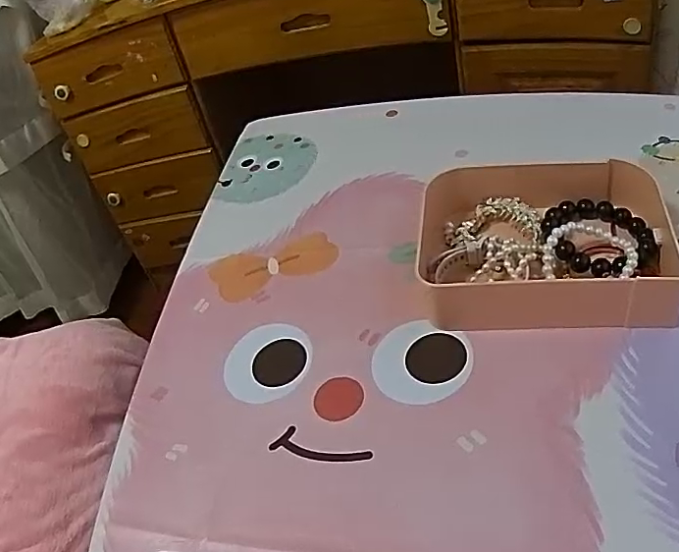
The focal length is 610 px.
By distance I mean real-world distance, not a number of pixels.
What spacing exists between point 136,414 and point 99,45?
892mm

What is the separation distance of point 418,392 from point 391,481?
0.212ft

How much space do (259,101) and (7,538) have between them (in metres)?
0.997

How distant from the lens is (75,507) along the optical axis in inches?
22.88

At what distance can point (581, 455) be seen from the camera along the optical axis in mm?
322

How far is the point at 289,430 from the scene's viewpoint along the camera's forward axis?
38.7 centimetres

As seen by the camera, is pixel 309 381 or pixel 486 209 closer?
pixel 309 381

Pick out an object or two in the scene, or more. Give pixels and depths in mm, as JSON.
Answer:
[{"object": "wooden desk", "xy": [353, 10], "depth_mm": 960}]

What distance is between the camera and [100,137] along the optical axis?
1.211 metres

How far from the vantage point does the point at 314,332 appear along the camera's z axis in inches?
17.36

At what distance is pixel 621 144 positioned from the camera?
51.9cm

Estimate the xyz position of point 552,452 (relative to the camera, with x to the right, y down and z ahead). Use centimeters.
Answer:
(12.5, 10.2, 32.9)

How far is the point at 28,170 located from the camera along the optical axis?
4.078 ft

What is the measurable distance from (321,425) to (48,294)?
124.5cm

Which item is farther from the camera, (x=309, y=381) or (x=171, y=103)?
(x=171, y=103)

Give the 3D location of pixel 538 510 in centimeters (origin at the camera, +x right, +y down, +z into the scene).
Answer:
(11.0, 13.0, 30.7)

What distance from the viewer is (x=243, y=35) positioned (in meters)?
1.023

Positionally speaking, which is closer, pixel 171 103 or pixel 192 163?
pixel 171 103
